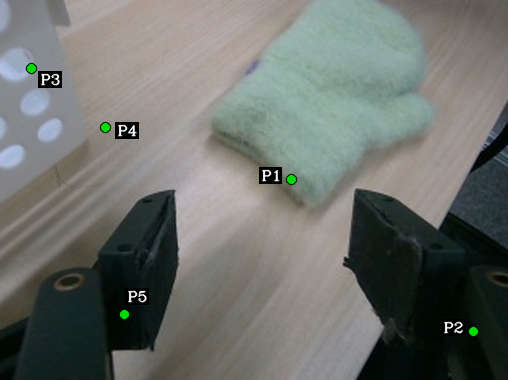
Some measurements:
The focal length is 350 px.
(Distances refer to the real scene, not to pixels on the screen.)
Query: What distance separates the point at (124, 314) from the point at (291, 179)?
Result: 9.1 cm
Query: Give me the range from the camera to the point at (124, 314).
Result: 6.7 cm
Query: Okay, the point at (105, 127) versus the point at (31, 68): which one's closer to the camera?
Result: The point at (31, 68)
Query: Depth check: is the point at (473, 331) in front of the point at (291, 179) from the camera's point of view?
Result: Yep
